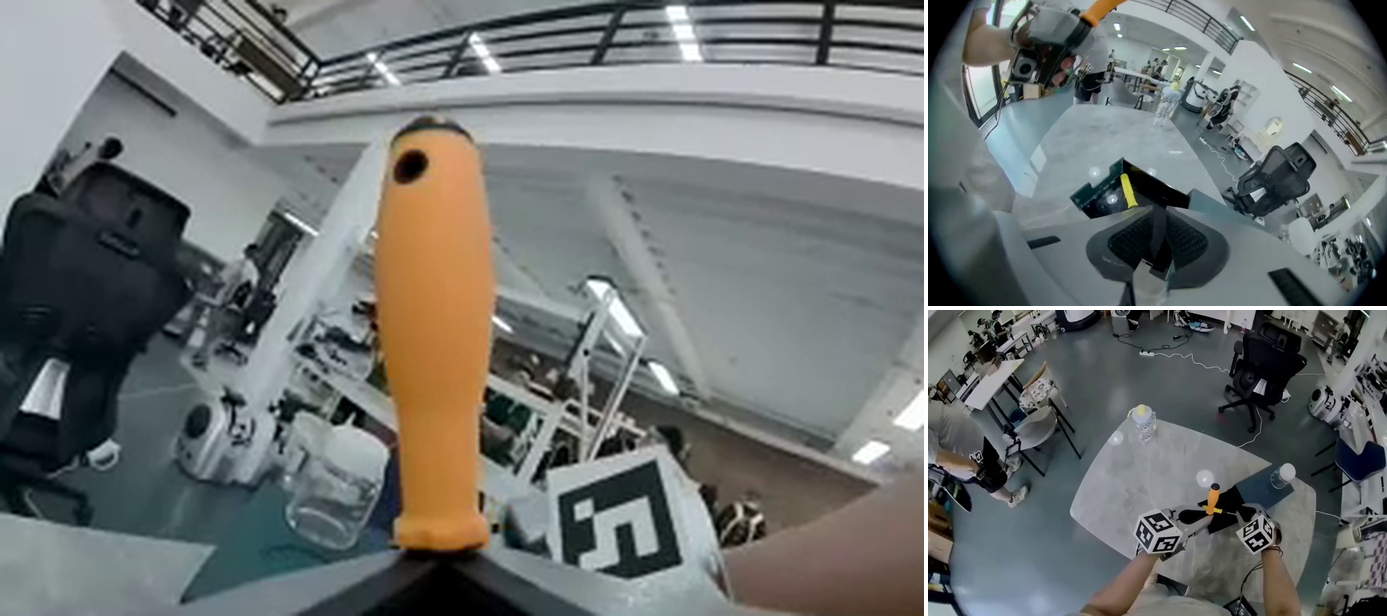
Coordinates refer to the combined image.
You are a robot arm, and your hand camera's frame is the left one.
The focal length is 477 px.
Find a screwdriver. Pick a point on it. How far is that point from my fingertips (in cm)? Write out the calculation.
Where the fingertips would meet: at (470, 532), depth ≈ 11.0 cm
Screwdriver: at (437, 337), depth ≈ 10.7 cm
Ahead = object depth − fingertip depth = 10.7 − 11.0 = -0.3 cm
Right of the fingertips ≈ -0.8 cm
Down from the fingertips ≈ -4.8 cm
Straight-line distance = √(ahead² + right² + down²) = √((-0.3)² + (-0.8)² + (-4.8)²) = 4.9 cm
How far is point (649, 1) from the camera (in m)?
2.631
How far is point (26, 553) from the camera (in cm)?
35.2
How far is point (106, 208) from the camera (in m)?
1.052
